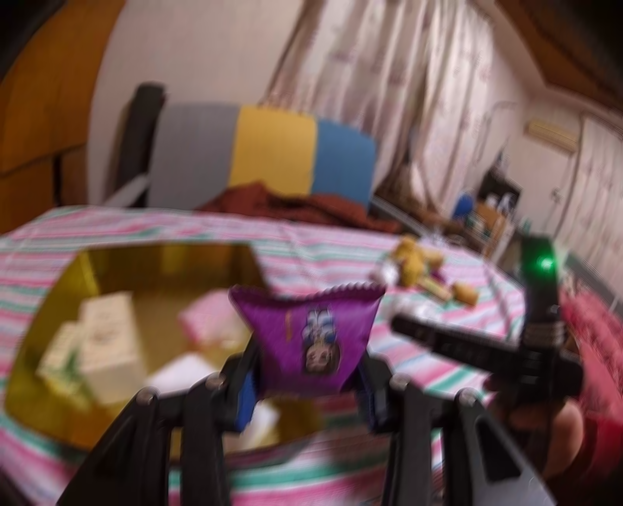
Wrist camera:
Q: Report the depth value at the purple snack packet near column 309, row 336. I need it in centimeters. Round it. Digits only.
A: 8
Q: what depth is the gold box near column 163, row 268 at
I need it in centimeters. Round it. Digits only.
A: 30
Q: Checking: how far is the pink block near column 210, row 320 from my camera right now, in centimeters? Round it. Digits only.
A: 22
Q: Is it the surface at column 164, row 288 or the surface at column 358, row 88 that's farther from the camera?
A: surface at column 358, row 88
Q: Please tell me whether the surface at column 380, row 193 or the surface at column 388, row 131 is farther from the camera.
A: surface at column 380, row 193
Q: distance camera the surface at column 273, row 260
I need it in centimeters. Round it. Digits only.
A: 40
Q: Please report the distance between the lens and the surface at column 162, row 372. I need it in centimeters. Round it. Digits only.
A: 16
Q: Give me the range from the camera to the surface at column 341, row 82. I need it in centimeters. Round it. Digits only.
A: 101
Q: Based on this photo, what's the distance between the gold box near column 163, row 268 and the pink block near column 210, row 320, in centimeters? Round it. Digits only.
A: 14
